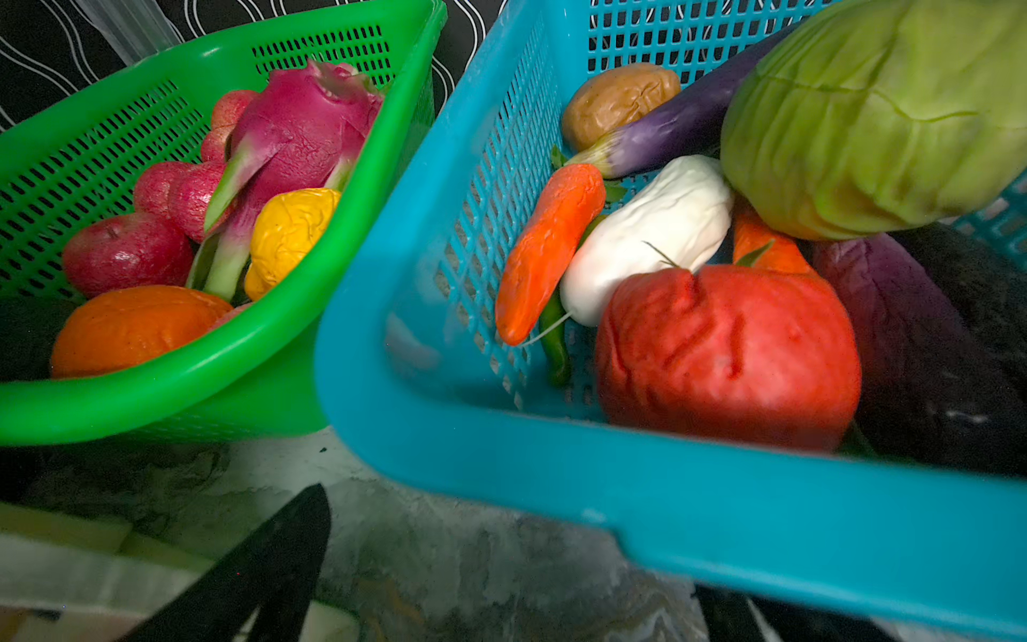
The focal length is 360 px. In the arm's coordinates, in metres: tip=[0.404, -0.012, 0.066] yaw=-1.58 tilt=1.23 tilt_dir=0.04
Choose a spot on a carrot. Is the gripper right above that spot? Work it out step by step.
Carrot: at (547, 250)
Spot straight below the gripper: (523, 555)
Error right in the image ≈ 0.021 m
Error up in the image ≈ 0.090 m
Image right, in the arm's axes = (cos(yaw), sin(yaw)) = (cos(-1.58), sin(-1.58)) = (-0.009, -1.000)
Image up, in the arm's axes = (-sin(yaw), cos(yaw)) = (1.000, -0.009)
Move = error right × image right + error up × image up = 0.021 × (-0.009, -1.000) + 0.090 × (1.000, -0.009) = (0.090, -0.022) m
New position = tip + move = (0.404, -0.012) + (0.090, -0.022) = (0.494, -0.034) m
Distance to move = √(0.090² + (-0.022)²) = 0.093 m
Lined up (within 0.02 m)? 0.093 ≥ 0.02, so no
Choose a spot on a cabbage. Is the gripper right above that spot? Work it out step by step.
Cabbage: at (872, 111)
Spot straight below the gripper: (523, 555)
Error right in the image ≈ 0.122 m
Error up in the image ≈ 0.085 m
Image right, in the arm's axes = (cos(yaw), sin(yaw)) = (cos(-1.58), sin(-1.58)) = (-0.009, -1.000)
Image up, in the arm's axes = (-sin(yaw), cos(yaw)) = (1.000, -0.009)
Move = error right × image right + error up × image up = 0.122 × (-0.009, -1.000) + 0.085 × (1.000, -0.009) = (0.084, -0.123) m
New position = tip + move = (0.404, -0.012) + (0.084, -0.123) = (0.488, -0.135) m
Distance to move = √(0.084² + (-0.123)²) = 0.149 m
Lined up (within 0.02 m)? 0.149 ≥ 0.02, so no
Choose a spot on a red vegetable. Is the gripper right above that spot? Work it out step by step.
Red vegetable: at (722, 351)
Spot straight below the gripper: (523, 555)
Error right in the image ≈ 0.063 m
Error up in the image ≈ 0.028 m
Image right, in the arm's axes = (cos(yaw), sin(yaw)) = (cos(-1.58), sin(-1.58)) = (-0.009, -1.000)
Image up, in the arm's axes = (-sin(yaw), cos(yaw)) = (1.000, -0.009)
Move = error right × image right + error up × image up = 0.063 × (-0.009, -1.000) + 0.028 × (1.000, -0.009) = (0.027, -0.063) m
New position = tip + move = (0.404, -0.012) + (0.027, -0.063) = (0.431, -0.075) m
Distance to move = √(0.027² + (-0.063)²) = 0.069 m
Lined up (within 0.02 m)? 0.069 ≥ 0.02, so no
